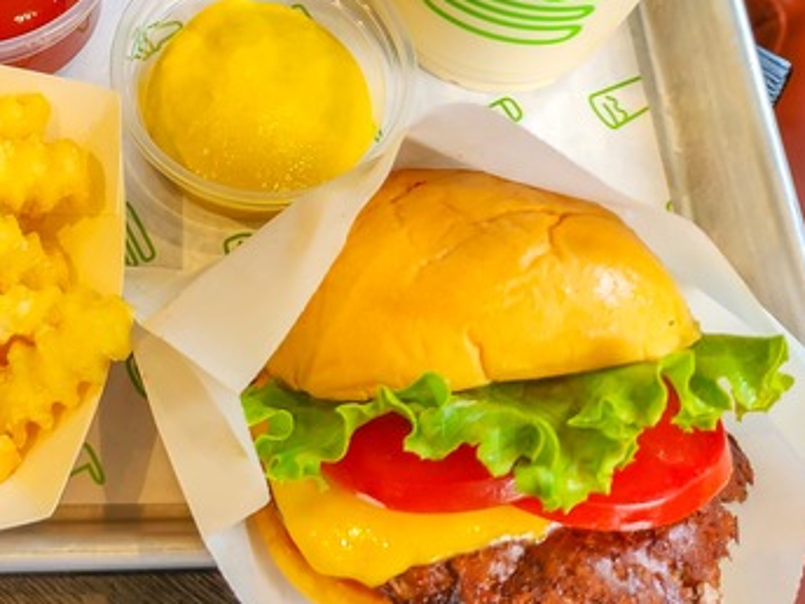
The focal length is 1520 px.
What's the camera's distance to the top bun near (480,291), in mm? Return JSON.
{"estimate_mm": 292}
